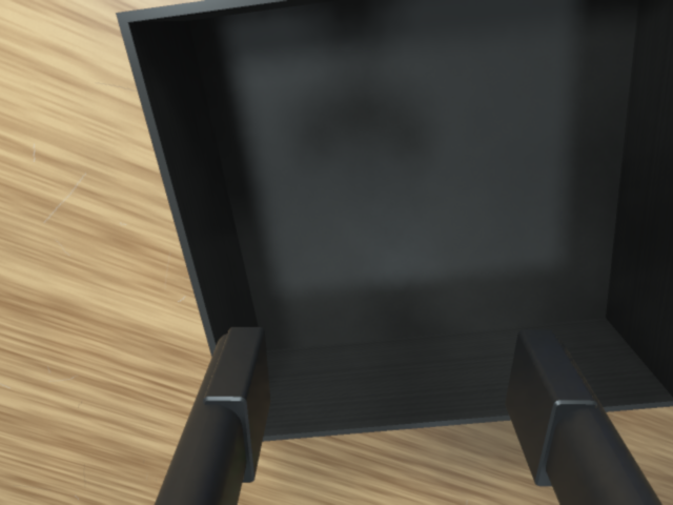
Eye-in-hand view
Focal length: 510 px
Judging by depth only, is the bin at (444,190) nearer to the viewer than the spot at (508,489)?
yep
Compute the depth of the spot at (528,152) in camera coordinates. A rough figure will do. Say it as you would aloud.
twenty-three centimetres
The spot at (207,267) closer than 8 centimetres to the lens?
nope
Depth reading at the spot at (354,364)? A rough figure will do. Say it as you would aloud.
twenty-five centimetres
Estimate the distance between the camera and the spot at (431,484). A rough figure will do. Say it as you would aloud.
thirty-two centimetres
